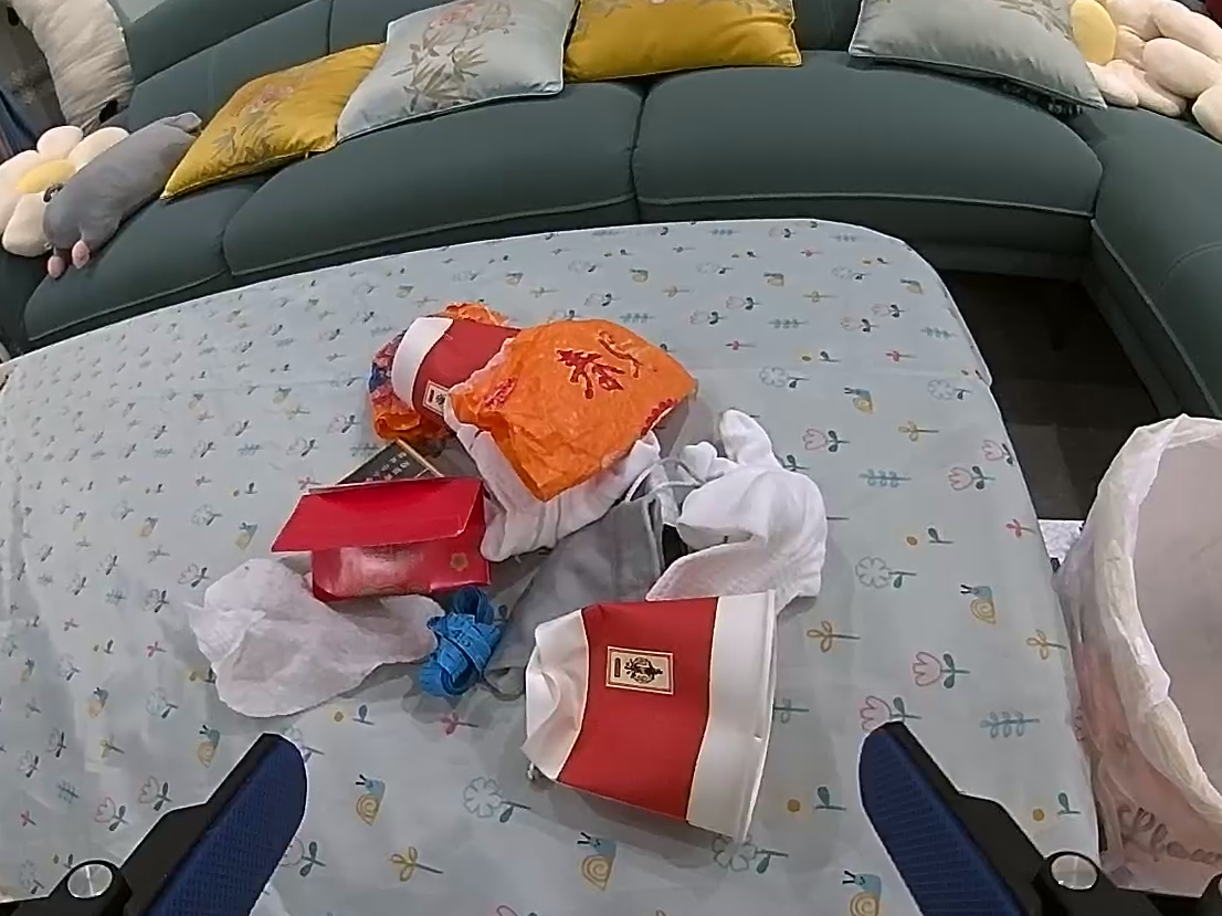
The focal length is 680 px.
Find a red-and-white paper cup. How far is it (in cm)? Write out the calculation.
Location: (657, 705)
Edge pixels: (644, 812), (654, 599)
Size in the image = sqrt((654 - 644)**2 + (812 - 599)**2) = 213 px
True size ~ 7.4 cm
Depth = focal length * true size / size in the image = 680 * 7.4 / 213 = 23.6 cm
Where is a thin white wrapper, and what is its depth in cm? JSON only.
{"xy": [293, 640], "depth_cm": 28.8}
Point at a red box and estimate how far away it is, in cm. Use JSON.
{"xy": [391, 544], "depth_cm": 26.9}
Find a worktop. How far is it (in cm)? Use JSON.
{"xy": [132, 433], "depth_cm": 47.9}
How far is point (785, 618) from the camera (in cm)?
27.3
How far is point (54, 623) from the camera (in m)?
0.356
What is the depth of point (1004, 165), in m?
0.693
